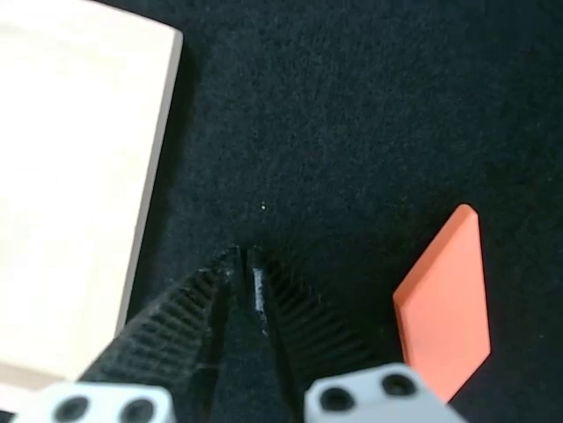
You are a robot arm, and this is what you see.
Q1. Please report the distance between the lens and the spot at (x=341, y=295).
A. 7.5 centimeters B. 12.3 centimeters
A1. B. 12.3 centimeters

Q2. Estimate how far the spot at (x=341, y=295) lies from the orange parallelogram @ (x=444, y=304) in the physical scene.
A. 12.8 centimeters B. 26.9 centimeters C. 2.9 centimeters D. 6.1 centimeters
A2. C. 2.9 centimeters

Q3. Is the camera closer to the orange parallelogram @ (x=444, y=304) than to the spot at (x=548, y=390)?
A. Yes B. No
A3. A. Yes

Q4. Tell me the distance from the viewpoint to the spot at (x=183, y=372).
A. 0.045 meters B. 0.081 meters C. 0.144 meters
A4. B. 0.081 meters

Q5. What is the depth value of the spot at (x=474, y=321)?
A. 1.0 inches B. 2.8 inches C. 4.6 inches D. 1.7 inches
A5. C. 4.6 inches

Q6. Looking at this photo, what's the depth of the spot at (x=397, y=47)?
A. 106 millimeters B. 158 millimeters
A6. A. 106 millimeters

